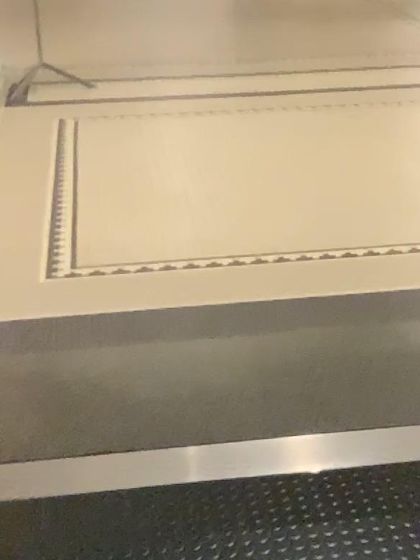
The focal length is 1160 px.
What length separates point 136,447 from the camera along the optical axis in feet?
9.22

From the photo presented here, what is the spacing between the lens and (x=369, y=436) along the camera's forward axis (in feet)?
9.23

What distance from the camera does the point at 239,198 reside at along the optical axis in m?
4.58

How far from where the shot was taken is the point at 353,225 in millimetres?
4257

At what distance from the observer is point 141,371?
322 centimetres

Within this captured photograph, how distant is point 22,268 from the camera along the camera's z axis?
396cm

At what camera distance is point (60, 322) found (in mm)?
3542

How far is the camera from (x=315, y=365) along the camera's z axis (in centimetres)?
321
